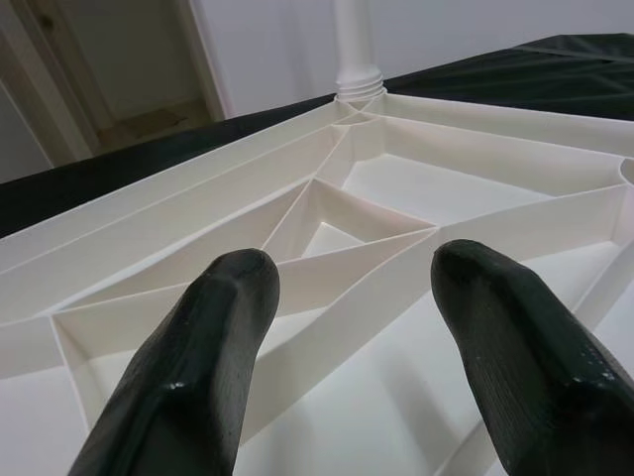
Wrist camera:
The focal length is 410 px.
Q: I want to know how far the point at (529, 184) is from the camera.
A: 0.252 meters
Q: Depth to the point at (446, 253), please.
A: 0.096 meters
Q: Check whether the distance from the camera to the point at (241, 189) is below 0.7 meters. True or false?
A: true
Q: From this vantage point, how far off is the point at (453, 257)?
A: 0.092 meters
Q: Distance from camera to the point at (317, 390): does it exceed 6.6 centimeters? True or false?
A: true
